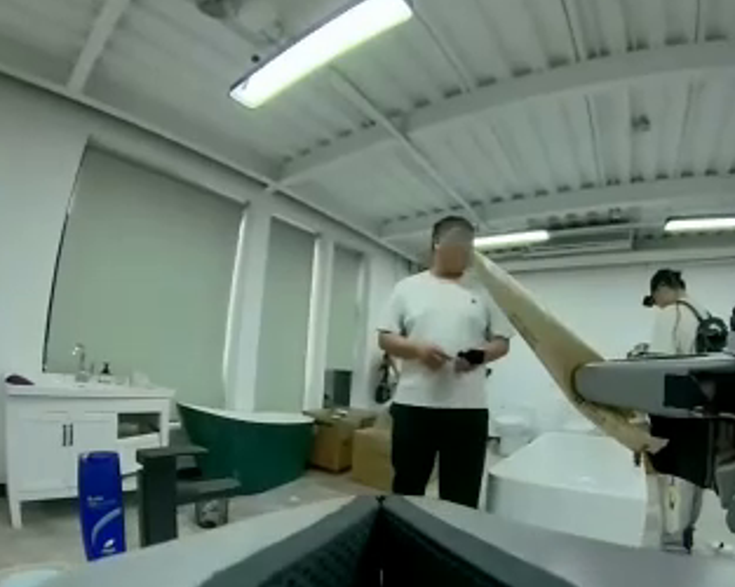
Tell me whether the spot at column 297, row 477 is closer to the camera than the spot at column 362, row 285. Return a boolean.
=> true
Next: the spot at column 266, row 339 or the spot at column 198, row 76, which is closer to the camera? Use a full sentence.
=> The nearer to the camera, of the spot at column 266, row 339 and the spot at column 198, row 76, is the spot at column 198, row 76.
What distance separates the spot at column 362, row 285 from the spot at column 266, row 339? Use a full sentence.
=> The segment joining the spot at column 362, row 285 and the spot at column 266, row 339 has a length of 174 centimeters.
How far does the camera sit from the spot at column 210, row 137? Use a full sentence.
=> The spot at column 210, row 137 lies at roughly 284 centimeters from the camera.
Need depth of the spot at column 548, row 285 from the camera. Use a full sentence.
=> From the viewpoint of this photo, the spot at column 548, row 285 is 466 centimeters away.
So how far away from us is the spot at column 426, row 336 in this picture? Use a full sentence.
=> The camera depth at the spot at column 426, row 336 is 162 centimeters.
